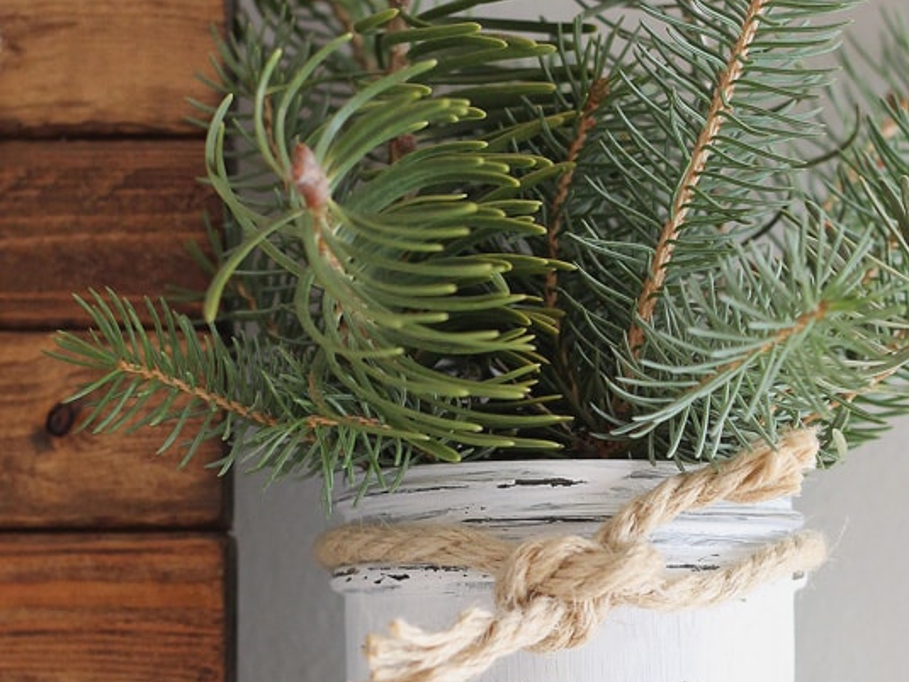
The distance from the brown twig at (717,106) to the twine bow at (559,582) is 9 centimetres.
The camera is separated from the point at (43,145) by 52 centimetres.
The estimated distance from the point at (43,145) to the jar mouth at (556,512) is 14 centimetres.
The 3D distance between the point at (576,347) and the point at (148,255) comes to 9 centimetres.
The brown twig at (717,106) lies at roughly 46 centimetres from the camera.
